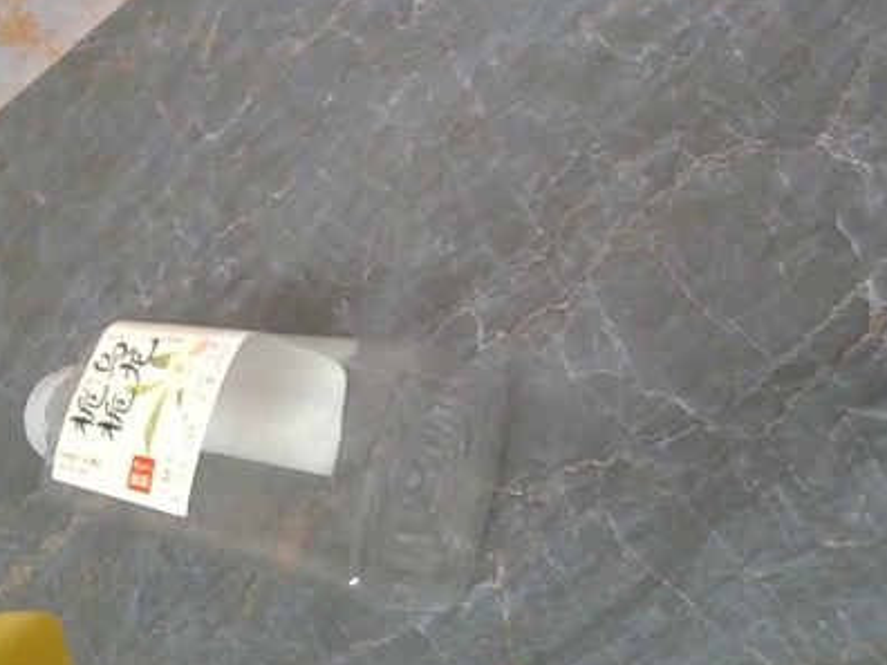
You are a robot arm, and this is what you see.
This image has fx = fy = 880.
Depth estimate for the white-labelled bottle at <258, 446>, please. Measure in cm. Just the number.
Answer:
24.0
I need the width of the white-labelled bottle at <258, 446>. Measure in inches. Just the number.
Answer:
2.4
